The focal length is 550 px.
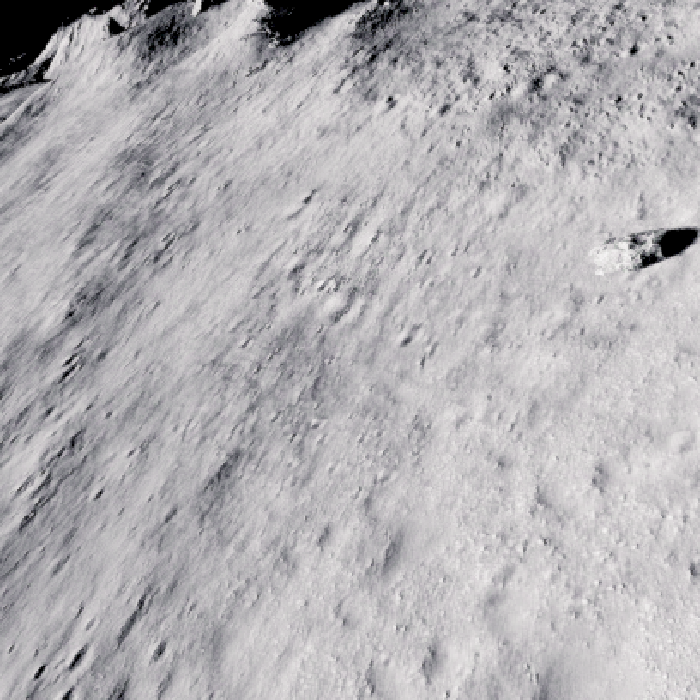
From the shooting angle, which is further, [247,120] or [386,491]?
[247,120]

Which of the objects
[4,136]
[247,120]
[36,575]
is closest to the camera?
[36,575]

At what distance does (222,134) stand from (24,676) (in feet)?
119

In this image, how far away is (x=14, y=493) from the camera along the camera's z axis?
64.2ft

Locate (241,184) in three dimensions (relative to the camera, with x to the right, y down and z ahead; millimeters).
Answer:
(-5637, -8764, 32279)

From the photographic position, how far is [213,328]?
22330 millimetres

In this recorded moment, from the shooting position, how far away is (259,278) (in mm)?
23547

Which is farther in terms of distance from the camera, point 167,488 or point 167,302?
point 167,302

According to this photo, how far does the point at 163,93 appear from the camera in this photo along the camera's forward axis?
60.8 meters

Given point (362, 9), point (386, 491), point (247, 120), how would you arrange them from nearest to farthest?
1. point (386, 491)
2. point (247, 120)
3. point (362, 9)

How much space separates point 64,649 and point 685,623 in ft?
43.5

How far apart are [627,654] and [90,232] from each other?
3897 cm

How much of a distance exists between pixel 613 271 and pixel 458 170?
10.1 metres

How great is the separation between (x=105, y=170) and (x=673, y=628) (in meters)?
51.9

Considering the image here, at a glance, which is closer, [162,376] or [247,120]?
[162,376]

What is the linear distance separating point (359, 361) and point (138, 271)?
17.6 meters

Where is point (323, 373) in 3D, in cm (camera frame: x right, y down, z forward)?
(-71, 78, 1689)

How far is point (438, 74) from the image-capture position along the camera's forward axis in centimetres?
3039

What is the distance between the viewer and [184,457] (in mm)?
17059

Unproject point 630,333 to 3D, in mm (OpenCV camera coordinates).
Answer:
(5999, -340, 11102)

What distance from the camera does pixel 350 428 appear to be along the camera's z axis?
559 inches

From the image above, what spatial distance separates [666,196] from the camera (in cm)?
1395

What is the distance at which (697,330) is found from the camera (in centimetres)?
1014
